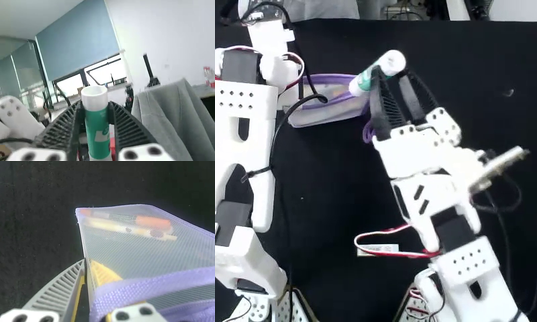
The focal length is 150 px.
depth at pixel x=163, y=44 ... 1.9 m
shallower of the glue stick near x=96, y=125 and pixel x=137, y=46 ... The glue stick near x=96, y=125
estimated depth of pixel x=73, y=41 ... 2.5 m
